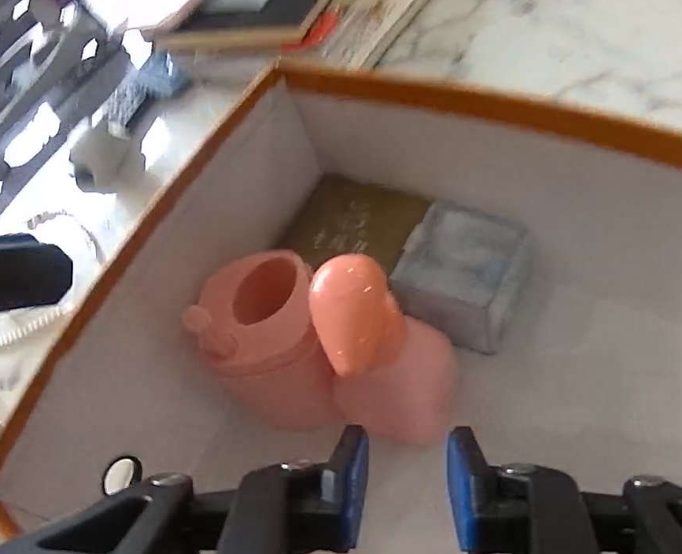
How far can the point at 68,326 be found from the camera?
19.3cm

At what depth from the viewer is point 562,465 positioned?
224 mm

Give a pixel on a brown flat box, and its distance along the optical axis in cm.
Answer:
[353, 223], 26.9 cm

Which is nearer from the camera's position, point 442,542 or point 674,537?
point 674,537

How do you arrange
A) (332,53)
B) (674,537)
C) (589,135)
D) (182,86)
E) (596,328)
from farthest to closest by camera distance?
(182,86) → (332,53) → (596,328) → (589,135) → (674,537)

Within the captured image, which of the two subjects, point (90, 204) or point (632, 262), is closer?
point (632, 262)

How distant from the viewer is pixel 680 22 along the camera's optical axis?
1.171 feet

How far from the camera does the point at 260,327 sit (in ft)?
0.72

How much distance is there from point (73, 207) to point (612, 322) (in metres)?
0.40

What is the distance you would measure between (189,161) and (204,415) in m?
0.12

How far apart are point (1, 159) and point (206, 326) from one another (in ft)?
4.97

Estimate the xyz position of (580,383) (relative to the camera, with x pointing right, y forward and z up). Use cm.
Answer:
(10.4, 24.1, -4.7)

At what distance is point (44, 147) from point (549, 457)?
5.016 ft

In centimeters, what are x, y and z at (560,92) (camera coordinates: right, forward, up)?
(13.8, 34.8, 12.0)

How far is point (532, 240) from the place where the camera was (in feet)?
0.82

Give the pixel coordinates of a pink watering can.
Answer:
(333,345)

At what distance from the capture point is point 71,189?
0.45 meters

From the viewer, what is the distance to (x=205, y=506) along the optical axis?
0.09 m

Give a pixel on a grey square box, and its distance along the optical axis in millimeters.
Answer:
(471, 275), 239 millimeters

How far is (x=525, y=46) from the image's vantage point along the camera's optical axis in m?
0.38
